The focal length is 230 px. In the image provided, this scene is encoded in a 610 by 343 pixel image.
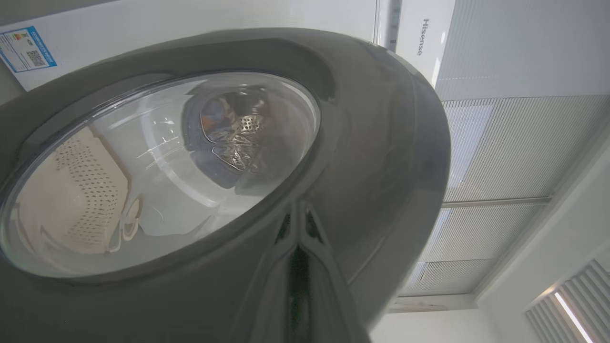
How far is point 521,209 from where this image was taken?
1.770m

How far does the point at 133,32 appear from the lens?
1.171 feet

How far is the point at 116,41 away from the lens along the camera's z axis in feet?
1.193

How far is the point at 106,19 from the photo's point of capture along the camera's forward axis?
34.7 cm

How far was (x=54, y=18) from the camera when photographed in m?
0.346

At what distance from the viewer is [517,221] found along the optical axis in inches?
72.30

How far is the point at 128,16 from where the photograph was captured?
1.130ft
